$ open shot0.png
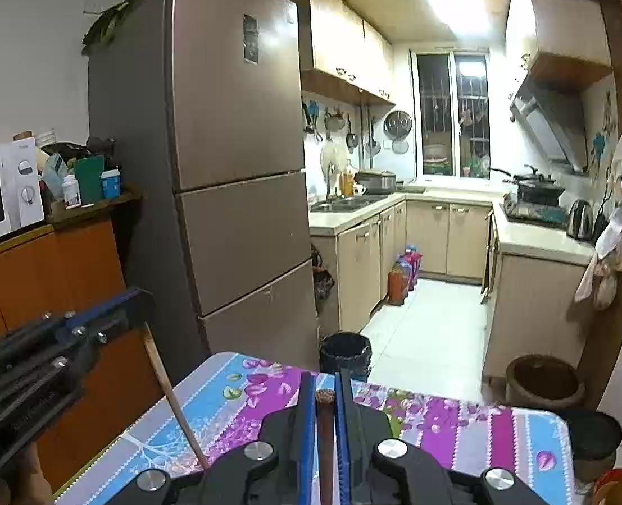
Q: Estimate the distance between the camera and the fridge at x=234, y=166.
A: Around 96.1 centimetres.
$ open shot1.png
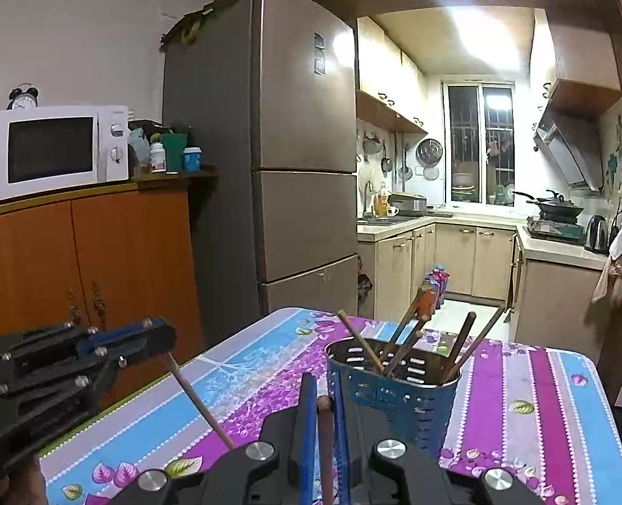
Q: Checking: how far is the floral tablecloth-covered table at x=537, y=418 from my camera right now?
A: Around 38.6 centimetres.
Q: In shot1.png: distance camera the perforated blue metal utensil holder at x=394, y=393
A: Around 31.1 centimetres.
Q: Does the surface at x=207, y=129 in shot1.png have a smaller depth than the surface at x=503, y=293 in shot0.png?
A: Yes.
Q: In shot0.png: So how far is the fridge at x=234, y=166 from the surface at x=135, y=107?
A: Around 36.9 centimetres.
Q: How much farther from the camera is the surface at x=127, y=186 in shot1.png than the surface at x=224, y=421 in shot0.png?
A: 33.3 centimetres.
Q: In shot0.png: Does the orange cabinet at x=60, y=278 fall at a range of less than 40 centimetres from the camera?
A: No.
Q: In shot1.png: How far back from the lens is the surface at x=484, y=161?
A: Around 322.2 centimetres.
